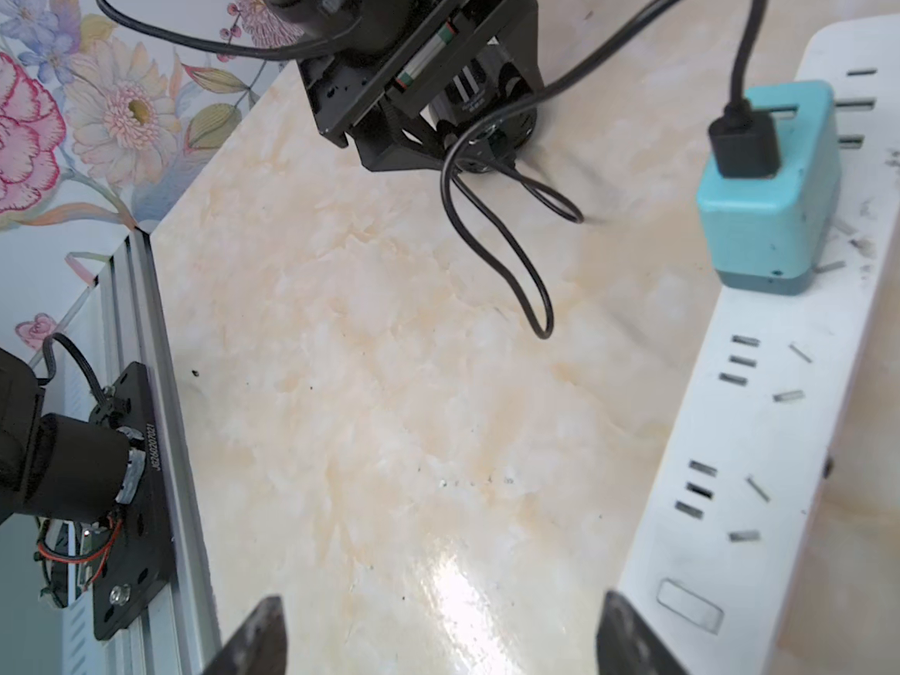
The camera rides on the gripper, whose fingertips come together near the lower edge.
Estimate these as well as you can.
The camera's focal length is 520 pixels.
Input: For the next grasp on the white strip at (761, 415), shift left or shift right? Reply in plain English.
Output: Horizontally, the white strip at (761, 415) is offset from the gripper to the right.
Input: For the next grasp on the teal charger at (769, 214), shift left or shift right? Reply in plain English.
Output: The side of the gripper that the teal charger at (769, 214) is on is the right.
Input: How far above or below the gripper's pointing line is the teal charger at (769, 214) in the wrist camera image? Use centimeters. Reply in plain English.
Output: In the end effector frame, the vertical misalignment between the approach axis and the teal charger at (769, 214) is 5.4 cm up.
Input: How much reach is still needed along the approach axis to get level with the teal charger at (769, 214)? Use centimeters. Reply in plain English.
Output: In the pointing direction, the distance still to close between the jaws and the teal charger at (769, 214) is 7.4 cm.
